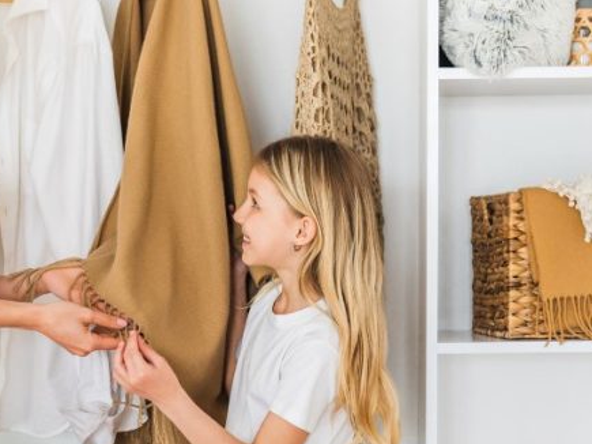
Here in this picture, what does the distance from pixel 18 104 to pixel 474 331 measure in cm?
89

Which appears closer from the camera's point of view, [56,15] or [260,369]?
[260,369]

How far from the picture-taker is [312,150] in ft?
5.41

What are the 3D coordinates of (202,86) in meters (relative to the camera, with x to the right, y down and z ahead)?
(-0.15, -0.22, 1.90)

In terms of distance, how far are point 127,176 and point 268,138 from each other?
0.41 meters

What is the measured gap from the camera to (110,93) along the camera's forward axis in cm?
198

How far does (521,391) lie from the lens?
215cm

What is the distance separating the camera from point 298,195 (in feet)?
5.33

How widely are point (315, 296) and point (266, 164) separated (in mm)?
202

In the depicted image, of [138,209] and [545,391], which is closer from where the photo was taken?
[138,209]

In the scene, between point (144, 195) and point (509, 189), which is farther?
point (509, 189)

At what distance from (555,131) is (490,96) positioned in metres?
0.15

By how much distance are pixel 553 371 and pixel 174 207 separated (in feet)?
2.63

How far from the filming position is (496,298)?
1.93 metres

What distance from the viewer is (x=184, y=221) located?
185 centimetres

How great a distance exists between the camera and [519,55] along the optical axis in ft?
6.04

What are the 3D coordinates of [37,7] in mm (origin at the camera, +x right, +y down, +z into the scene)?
(-432, -358, 1976)

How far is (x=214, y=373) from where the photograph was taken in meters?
1.80

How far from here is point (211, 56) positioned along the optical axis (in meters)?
1.97

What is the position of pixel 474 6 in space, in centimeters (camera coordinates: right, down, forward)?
(29, -34, 185)

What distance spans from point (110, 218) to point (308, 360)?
49 cm
